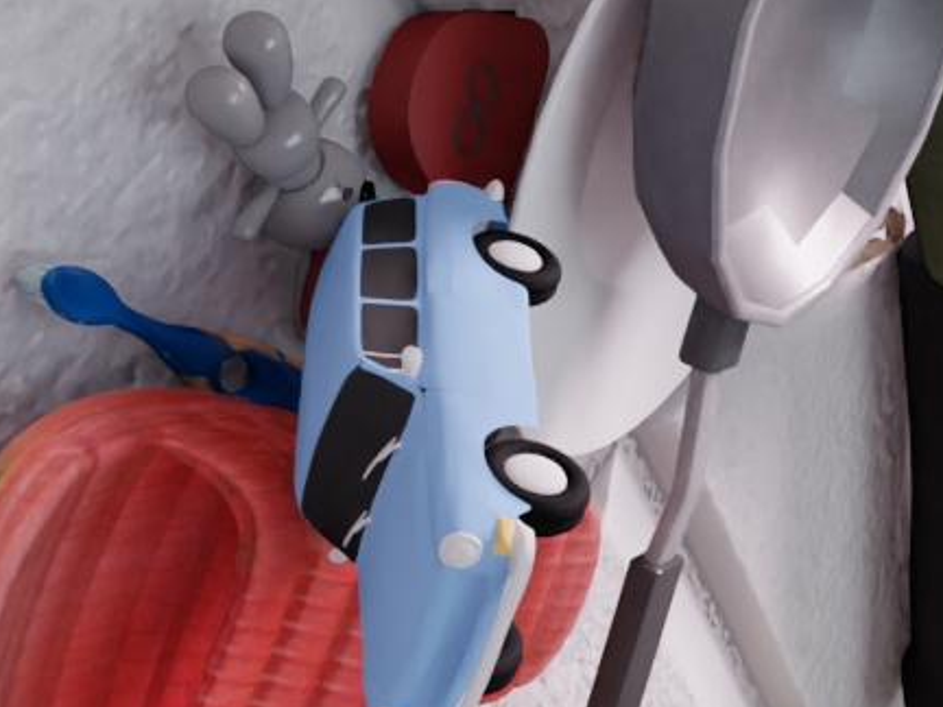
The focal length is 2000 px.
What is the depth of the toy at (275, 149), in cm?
49.6
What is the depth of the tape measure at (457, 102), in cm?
54.3
